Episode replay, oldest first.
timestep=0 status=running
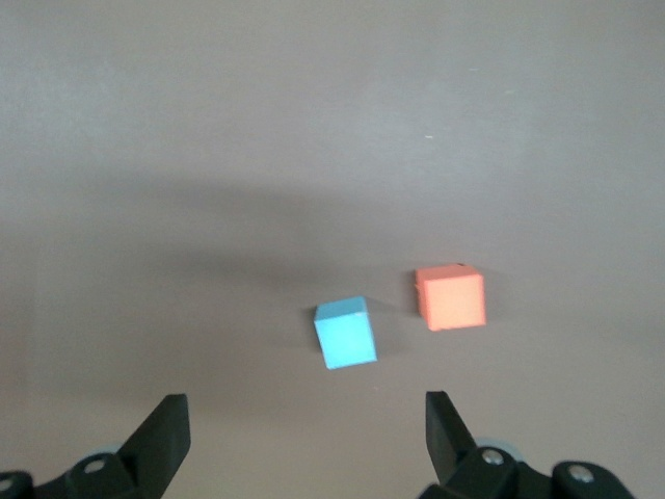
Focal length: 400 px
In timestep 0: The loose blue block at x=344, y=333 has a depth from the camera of 46.1 cm.
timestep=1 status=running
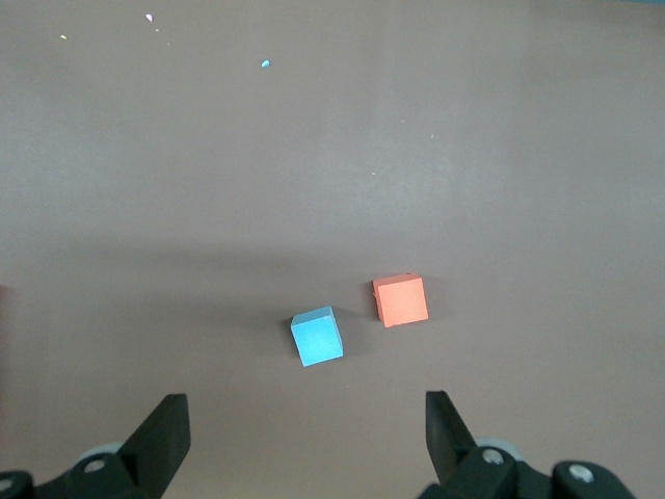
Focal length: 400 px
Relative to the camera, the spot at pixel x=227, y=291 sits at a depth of 60.8 cm.
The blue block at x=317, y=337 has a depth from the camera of 55.9 cm.
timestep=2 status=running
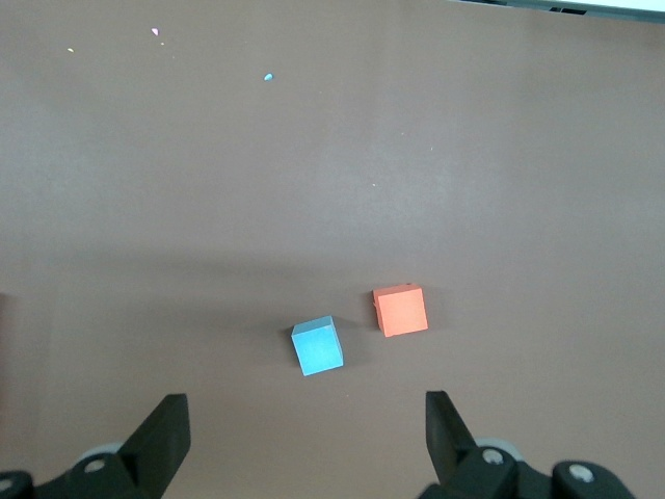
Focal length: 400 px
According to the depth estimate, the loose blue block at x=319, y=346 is 56.3 cm from the camera.
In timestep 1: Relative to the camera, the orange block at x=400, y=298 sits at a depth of 55.3 cm.
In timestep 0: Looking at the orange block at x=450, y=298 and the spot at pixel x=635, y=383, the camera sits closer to the orange block at x=450, y=298.
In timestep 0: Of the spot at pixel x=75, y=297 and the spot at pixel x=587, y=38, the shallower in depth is the spot at pixel x=587, y=38.
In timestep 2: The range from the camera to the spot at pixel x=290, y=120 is 59.4 cm.
